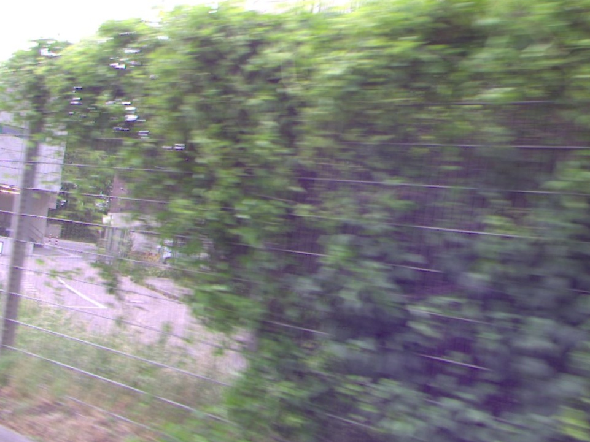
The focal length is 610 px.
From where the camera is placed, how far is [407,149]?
123 inches

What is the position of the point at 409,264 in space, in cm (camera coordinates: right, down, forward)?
(59, 21, 306)

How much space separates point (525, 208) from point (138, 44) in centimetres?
258

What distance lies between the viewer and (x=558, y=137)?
258 centimetres

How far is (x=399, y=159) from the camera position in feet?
10.1

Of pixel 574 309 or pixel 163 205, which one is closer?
pixel 574 309

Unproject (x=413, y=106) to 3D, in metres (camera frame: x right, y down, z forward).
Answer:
(0.59, -0.55, 3.01)

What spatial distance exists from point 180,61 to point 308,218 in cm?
111

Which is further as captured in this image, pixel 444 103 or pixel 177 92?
pixel 177 92

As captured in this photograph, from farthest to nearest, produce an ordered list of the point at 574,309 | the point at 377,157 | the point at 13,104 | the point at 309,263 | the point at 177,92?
the point at 13,104 → the point at 177,92 → the point at 309,263 → the point at 377,157 → the point at 574,309

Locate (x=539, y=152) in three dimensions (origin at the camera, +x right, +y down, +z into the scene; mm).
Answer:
(1121, -306, 2686)

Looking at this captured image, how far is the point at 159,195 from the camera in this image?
4.04 m

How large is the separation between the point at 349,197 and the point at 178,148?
138 centimetres

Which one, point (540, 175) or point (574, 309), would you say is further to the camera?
point (540, 175)

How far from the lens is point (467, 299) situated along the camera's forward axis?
8.54ft

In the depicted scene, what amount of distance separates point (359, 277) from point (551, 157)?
1052 mm

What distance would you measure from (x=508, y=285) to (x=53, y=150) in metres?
3.77

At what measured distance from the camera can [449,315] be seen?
2.81 meters

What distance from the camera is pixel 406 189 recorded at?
10.1 ft

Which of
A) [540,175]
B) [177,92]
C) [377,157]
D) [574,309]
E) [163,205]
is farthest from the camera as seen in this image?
[163,205]

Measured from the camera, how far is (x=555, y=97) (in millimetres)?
2646

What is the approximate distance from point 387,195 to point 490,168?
0.52 meters

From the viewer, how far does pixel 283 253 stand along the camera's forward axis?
3516mm
